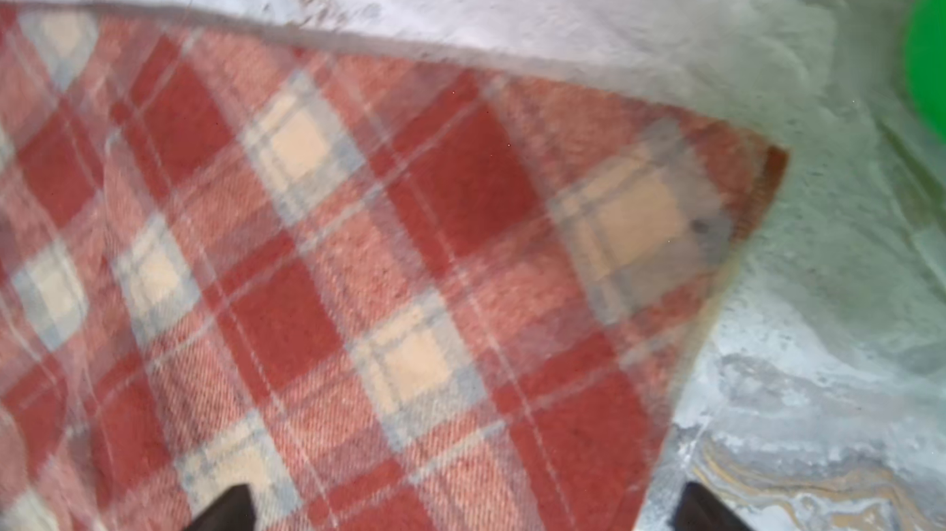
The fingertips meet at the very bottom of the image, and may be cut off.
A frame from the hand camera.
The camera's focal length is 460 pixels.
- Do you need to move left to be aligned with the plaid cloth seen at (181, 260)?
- yes
